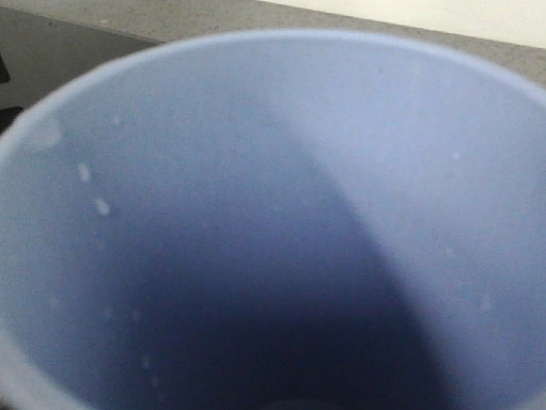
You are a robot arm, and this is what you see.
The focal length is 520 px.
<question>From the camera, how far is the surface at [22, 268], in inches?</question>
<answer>2.9</answer>
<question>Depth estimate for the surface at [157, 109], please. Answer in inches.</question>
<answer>3.7</answer>
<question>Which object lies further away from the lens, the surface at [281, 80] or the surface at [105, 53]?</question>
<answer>surface at [105, 53]</answer>
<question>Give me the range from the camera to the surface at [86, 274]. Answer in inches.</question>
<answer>3.5</answer>
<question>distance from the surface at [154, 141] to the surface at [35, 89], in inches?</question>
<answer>9.6</answer>
